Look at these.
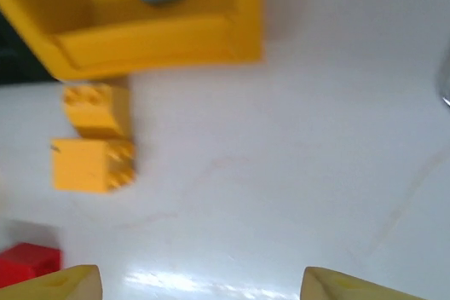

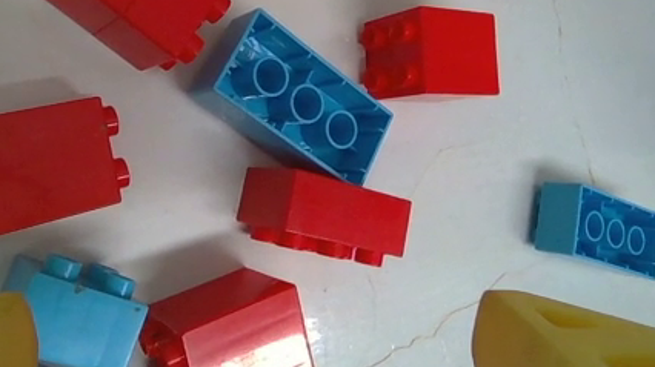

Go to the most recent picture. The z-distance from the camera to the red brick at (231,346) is 169 mm.
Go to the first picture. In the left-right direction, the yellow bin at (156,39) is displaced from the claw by 23 mm left.
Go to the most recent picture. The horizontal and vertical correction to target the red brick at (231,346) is 5 mm left and 64 mm down.
